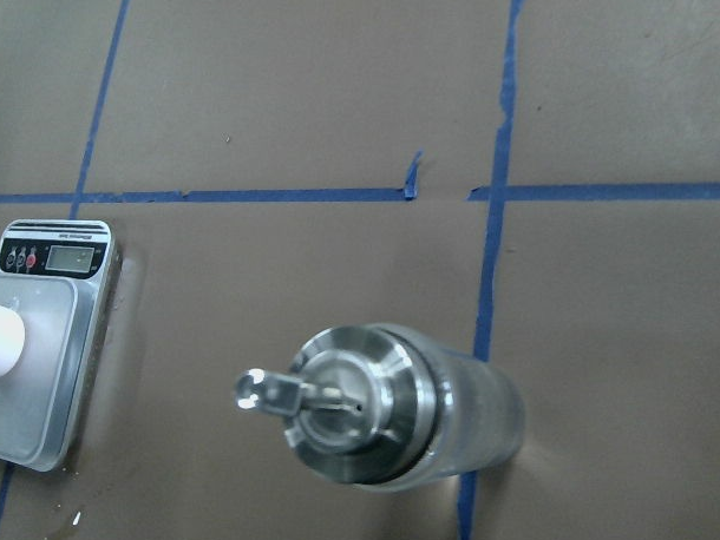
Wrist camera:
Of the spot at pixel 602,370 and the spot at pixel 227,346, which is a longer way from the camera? Probably the spot at pixel 227,346.
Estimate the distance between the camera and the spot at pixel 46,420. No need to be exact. Close to 42 centimetres.
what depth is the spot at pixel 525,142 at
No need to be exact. 35 centimetres, roughly.
